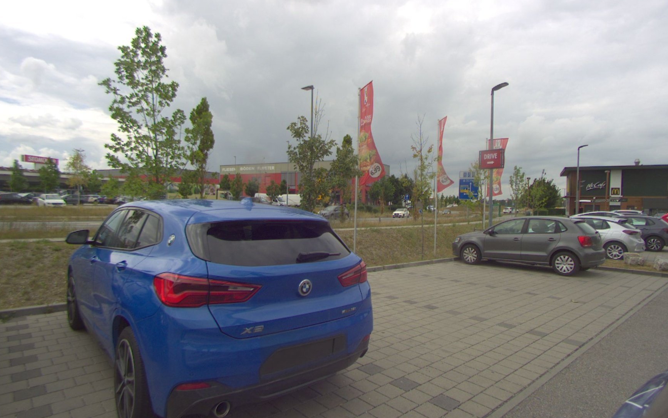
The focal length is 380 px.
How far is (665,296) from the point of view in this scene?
23.2ft

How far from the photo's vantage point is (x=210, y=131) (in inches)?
778

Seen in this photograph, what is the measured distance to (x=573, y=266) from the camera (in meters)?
9.39

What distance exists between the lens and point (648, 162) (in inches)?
2624

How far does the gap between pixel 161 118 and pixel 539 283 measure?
31.0 feet

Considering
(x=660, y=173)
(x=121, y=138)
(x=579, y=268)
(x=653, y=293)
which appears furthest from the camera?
(x=660, y=173)

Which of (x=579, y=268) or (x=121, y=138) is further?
(x=121, y=138)

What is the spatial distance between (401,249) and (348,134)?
9.78 m

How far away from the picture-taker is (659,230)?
15.8 metres

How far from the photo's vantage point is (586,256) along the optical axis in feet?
30.2

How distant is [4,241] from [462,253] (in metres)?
13.7

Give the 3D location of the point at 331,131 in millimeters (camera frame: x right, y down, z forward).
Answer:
(-92, -2566, 13263)

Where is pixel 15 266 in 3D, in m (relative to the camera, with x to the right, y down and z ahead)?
(-8.34, 1.46, 9.93)

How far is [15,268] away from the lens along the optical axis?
9.90 meters

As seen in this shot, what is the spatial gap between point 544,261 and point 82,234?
32.9ft

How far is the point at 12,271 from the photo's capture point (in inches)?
381

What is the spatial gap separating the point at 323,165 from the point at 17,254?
30.4ft

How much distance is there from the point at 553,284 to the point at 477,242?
10.7 feet

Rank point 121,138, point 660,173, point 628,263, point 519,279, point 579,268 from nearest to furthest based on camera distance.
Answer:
1. point 519,279
2. point 579,268
3. point 121,138
4. point 628,263
5. point 660,173

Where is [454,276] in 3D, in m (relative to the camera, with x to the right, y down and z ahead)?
(2.75, 1.48, 8.72)

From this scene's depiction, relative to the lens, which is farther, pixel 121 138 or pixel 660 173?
pixel 660 173

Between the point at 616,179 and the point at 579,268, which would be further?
the point at 616,179

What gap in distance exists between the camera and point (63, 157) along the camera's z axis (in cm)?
3234
